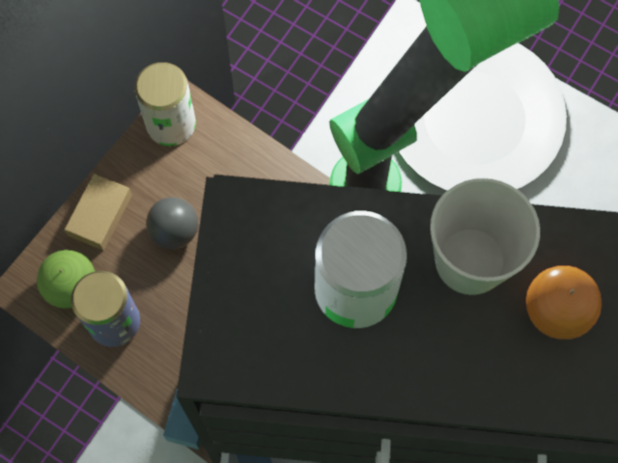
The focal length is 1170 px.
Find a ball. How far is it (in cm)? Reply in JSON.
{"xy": [172, 223], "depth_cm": 146.4}
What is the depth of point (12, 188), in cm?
169.0
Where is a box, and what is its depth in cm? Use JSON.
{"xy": [98, 211], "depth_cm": 150.8}
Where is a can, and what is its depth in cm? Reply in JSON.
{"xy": [165, 103], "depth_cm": 145.3}
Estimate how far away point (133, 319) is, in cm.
143.9
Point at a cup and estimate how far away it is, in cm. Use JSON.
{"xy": [483, 234], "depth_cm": 107.3}
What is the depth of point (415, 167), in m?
1.539
